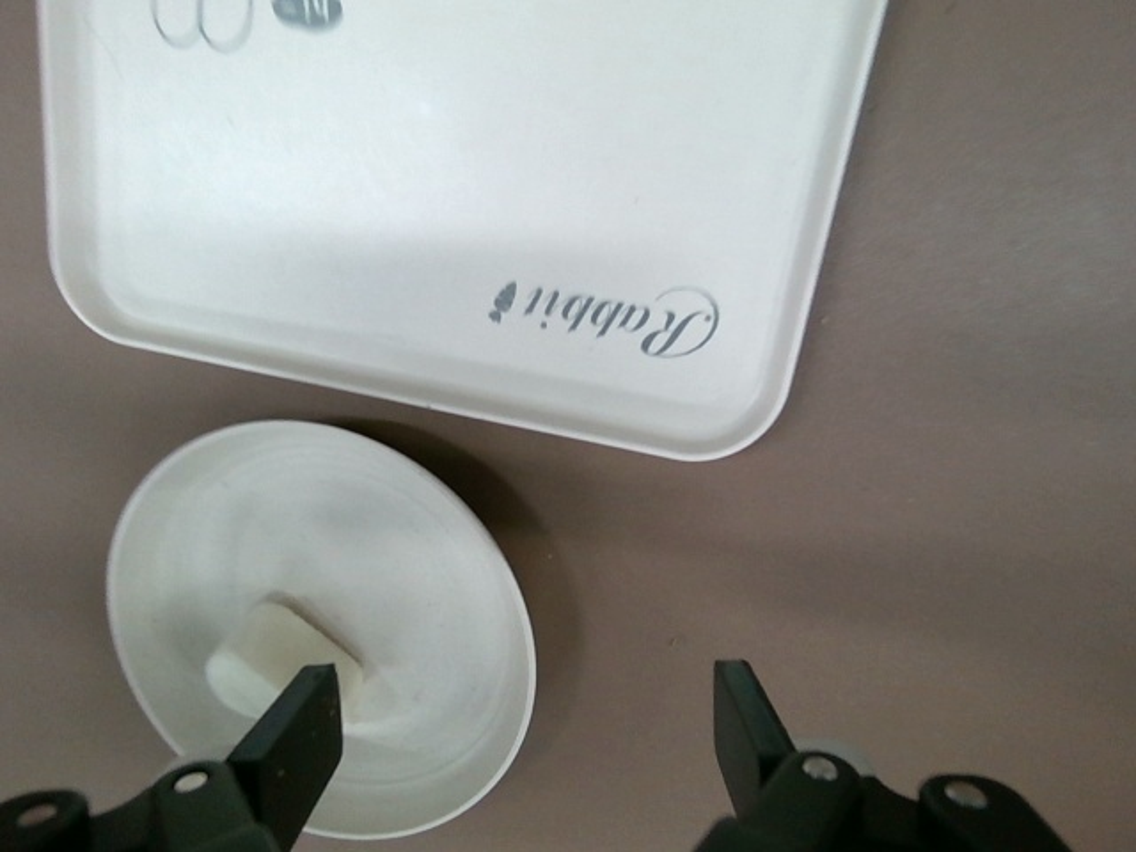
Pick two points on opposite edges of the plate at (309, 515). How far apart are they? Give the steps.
Physical size ≈ 19.7 cm
Edges: (127, 508), (521, 740)
Apparent size = √((521 - 127)² + (740 - 508)²) = 457 px
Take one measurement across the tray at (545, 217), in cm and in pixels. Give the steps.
Physical size ≈ 31.4 cm
Edges: (50, 229), (826, 229)
Apparent size = 826 - 50 = 776 px
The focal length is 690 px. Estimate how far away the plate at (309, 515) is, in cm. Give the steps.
Distance from the camera = focal length × physical size / apparent size = 690 × 19.7 / 457 = 29.7 cm
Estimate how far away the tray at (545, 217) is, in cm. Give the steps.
Distance from the camera = focal length × physical size / apparent size = 690 × 31.4 / 776 = 27.9 cm
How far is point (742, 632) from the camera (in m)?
0.29
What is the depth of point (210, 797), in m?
0.10
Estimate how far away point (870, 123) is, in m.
0.23
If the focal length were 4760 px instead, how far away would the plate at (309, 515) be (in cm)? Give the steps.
Distance from the camera = focal length × physical size / apparent size = 4760 × 19.7 / 457 = 205.2 cm
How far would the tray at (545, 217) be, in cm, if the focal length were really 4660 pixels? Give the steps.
Distance from the camera = focal length × physical size / apparent size = 4660 × 31.4 / 776 = 188.6 cm
